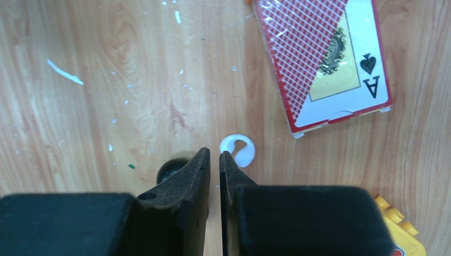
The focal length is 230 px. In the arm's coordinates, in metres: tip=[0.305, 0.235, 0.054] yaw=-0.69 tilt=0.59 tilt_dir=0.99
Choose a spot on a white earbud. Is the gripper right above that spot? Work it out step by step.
White earbud: pixel (244, 156)
Going straight down, the gripper lands at: (219, 135)
Error right in the image ~ 0.020 m
Error up in the image ~ -0.012 m
Image right, in the arm's axes = (cos(yaw), sin(yaw)) = (cos(-0.69), sin(-0.69)) = (0.771, -0.637)
Image up, in the arm's axes = (-sin(yaw), cos(yaw)) = (0.637, 0.771)
Move = error right * image right + error up * image up = 0.020 * (0.771, -0.637) + (-0.012) * (0.637, 0.771) = (0.008, -0.022) m
Goal = tip + move = (0.305, 0.235) + (0.008, -0.022) = (0.313, 0.213) m
Length of the move = sqrt(0.008**2 + (-0.022)**2) = 0.023 m
Lined up (within 0.02 m)? 0.023 >= 0.02, so no
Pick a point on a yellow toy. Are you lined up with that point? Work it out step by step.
Yellow toy: pixel (403, 231)
Going straight down, the gripper lands at: (219, 135)
Error right in the image ~ 0.132 m
Error up in the image ~ -0.057 m
Image right, in the arm's axes = (cos(yaw), sin(yaw)) = (cos(-0.69), sin(-0.69)) = (0.771, -0.637)
Image up, in the arm's axes = (-sin(yaw), cos(yaw)) = (0.637, 0.771)
Move = error right * image right + error up * image up = 0.132 * (0.771, -0.637) + (-0.057) * (0.637, 0.771) = (0.065, -0.128) m
Goal = tip + move = (0.305, 0.235) + (0.065, -0.128) = (0.370, 0.107) m
Length of the move = sqrt(0.065**2 + (-0.128)**2) = 0.144 m
Lined up (within 0.02 m)? 0.144 >= 0.02, so no
